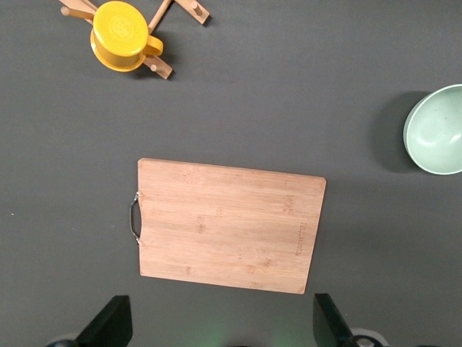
[request] the bowl vs the yellow cup, which is further away
[reply] bowl
[request] I'm about to grab the wooden cutting board. How wide is it, in millimetres? A rough figure will do. Digits only.
[reply] 324
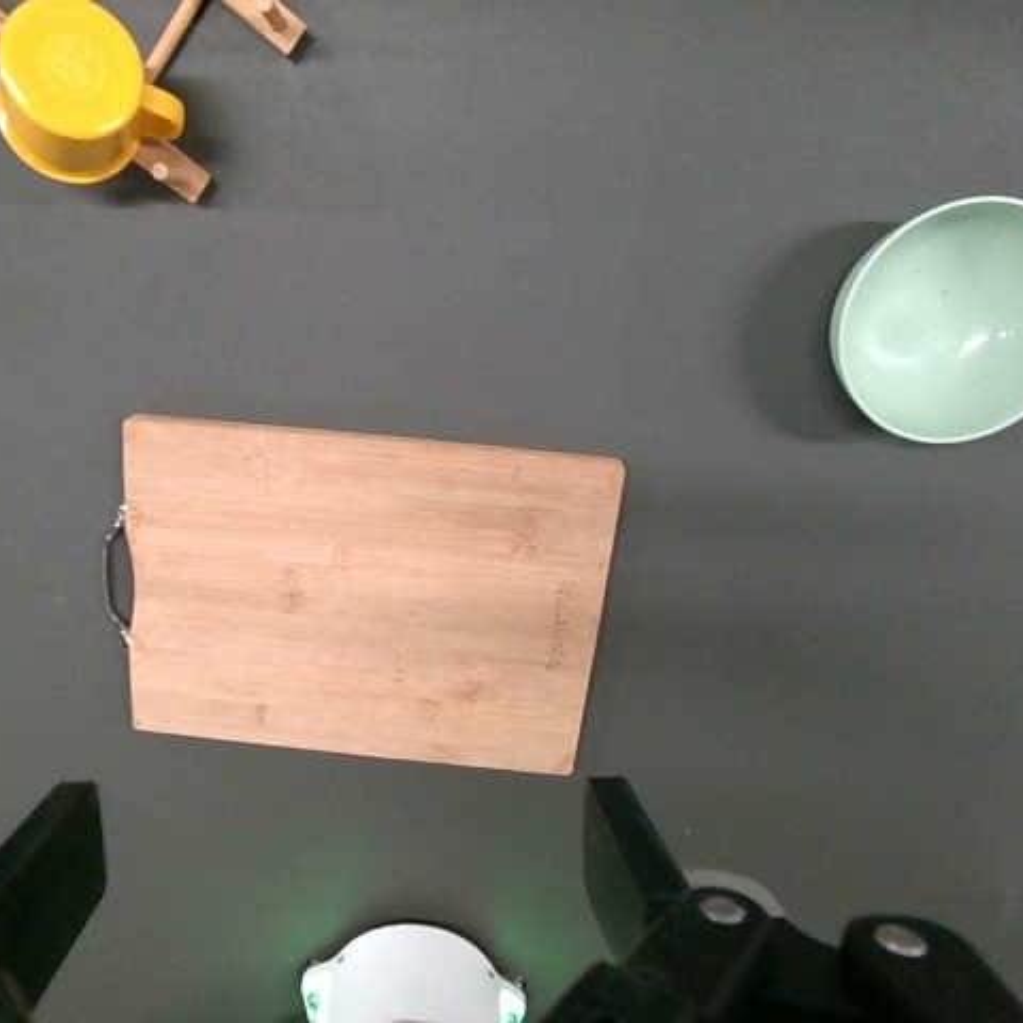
[request] the yellow cup vs the wooden cutting board, which is further away
[reply] wooden cutting board
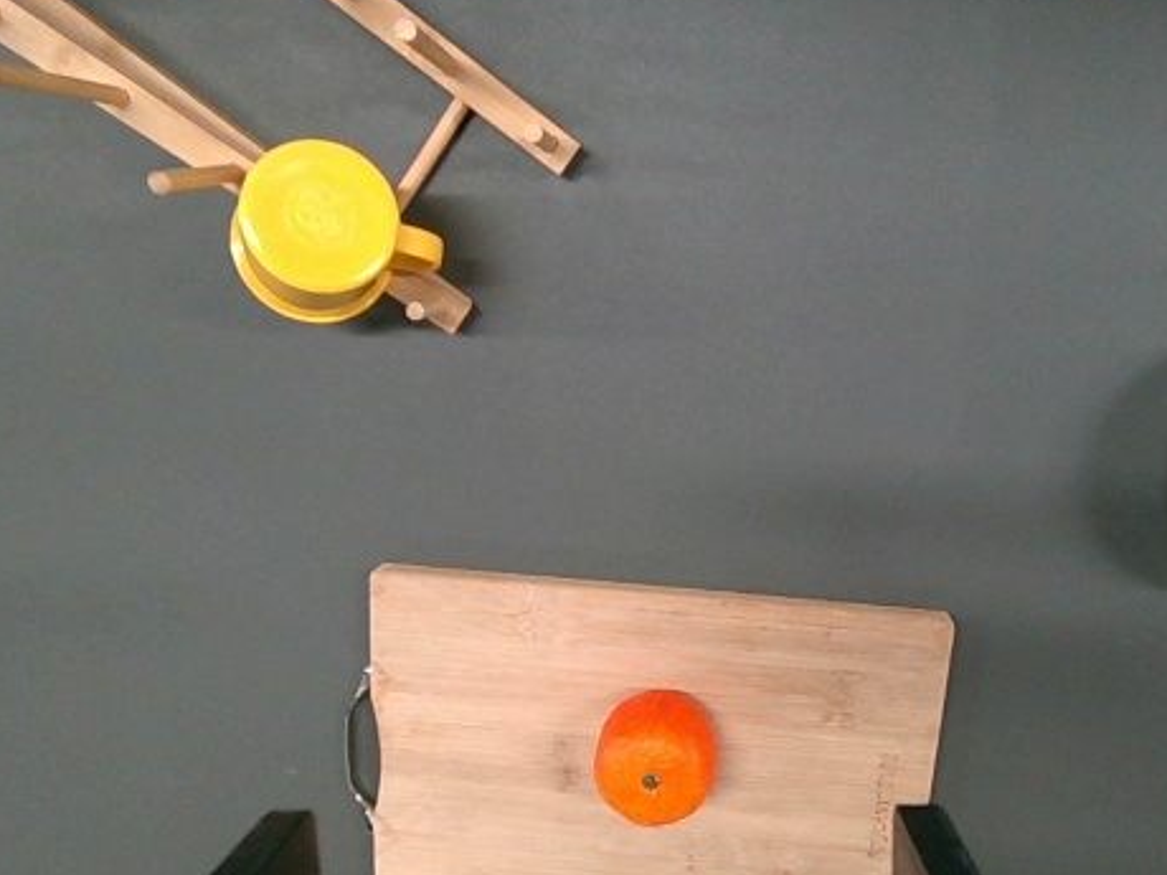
[request] the yellow cup vs the wooden cutting board, which is further away
[reply] wooden cutting board
